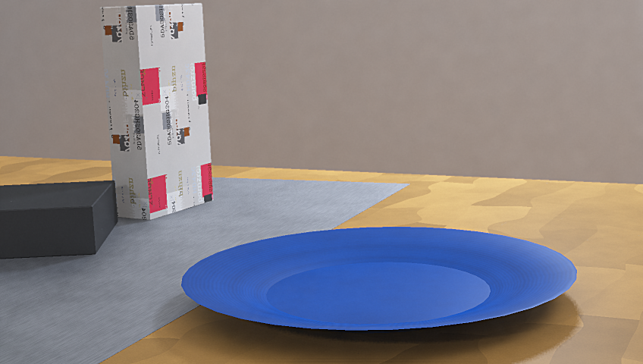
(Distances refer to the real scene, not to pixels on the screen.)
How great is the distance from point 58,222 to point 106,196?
0.233 feet

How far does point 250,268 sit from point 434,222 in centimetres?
21.7

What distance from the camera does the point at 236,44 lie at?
4353 mm

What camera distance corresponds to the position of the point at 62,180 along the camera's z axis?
112.4 cm

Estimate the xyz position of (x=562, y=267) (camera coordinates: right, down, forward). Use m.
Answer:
(0.145, 0.051, 0.629)

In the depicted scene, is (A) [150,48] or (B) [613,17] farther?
(B) [613,17]

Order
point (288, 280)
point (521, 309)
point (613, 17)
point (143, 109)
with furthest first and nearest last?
point (613, 17) > point (143, 109) > point (288, 280) > point (521, 309)

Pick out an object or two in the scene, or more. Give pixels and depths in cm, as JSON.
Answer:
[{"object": "plate", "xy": [379, 278], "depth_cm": 66.5}]

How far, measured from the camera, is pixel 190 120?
0.934 meters

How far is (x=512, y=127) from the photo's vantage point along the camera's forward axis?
3.963 m

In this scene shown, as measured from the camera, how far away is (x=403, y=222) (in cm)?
84.7

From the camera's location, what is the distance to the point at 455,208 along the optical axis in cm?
89.3

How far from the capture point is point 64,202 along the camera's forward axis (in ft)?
2.594

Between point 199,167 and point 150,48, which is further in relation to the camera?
point 199,167

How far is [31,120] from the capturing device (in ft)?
15.842

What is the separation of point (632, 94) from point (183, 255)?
3.270 m

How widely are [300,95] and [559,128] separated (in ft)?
3.479

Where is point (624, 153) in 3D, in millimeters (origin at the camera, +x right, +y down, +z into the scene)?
(1109, -104, 3819)
